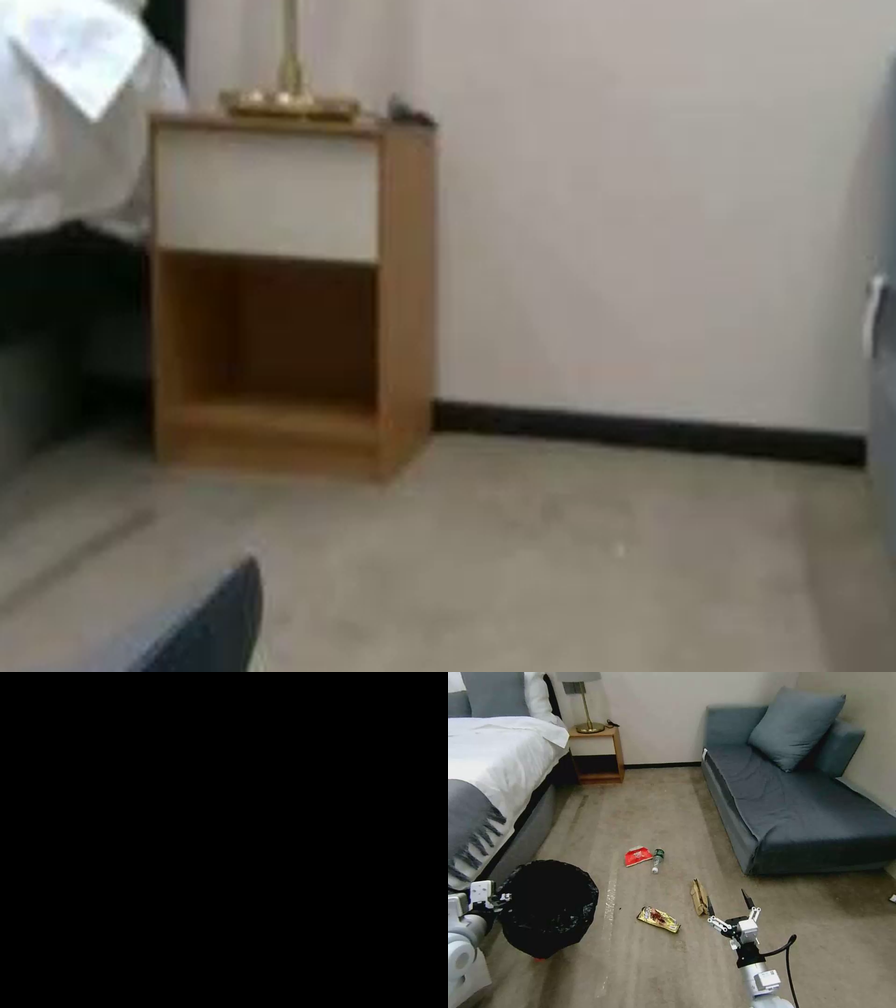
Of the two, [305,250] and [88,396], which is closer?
[305,250]

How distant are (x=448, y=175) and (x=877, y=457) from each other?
35.09 inches

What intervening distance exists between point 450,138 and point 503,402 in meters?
0.385

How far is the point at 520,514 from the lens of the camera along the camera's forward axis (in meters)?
1.628

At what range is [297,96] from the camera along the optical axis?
181.6cm

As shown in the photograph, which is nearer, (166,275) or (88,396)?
(166,275)

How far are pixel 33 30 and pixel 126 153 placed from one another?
19.6 cm

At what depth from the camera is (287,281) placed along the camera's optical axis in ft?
6.739

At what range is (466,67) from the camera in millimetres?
1997

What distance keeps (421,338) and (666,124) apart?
0.532m

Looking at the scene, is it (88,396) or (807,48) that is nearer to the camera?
(807,48)

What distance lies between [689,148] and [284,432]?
0.806 m

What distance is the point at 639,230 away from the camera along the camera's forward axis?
194.6cm

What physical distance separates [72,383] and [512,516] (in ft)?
2.810

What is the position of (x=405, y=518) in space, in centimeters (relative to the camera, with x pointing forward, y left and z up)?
(160.4, 6.0, -20.7)

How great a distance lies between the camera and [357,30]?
6.695ft

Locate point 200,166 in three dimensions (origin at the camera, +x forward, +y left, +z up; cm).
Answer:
(176.3, 38.1, 19.7)

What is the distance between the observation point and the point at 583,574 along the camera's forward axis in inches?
55.42

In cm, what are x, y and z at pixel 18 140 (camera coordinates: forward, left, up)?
(149.1, 55.3, 18.8)

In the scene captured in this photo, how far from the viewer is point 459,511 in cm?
164.7

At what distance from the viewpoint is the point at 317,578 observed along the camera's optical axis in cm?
139.1
